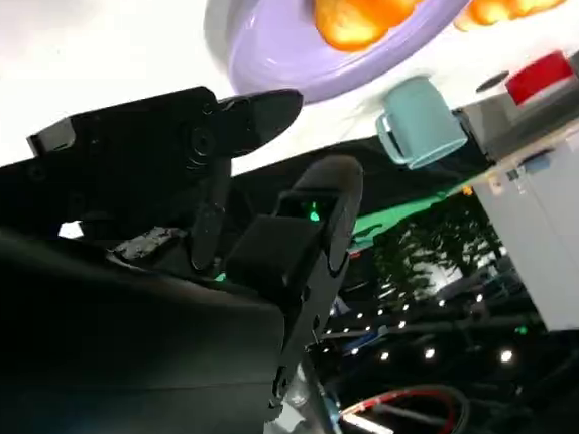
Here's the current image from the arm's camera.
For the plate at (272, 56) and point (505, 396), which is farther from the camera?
point (505, 396)
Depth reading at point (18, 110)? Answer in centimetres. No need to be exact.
24 cm
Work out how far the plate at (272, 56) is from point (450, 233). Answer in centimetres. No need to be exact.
425 cm
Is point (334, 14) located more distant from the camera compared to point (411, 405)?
nope
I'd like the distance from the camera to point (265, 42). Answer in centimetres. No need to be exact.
28 cm
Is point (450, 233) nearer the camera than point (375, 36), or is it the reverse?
point (375, 36)
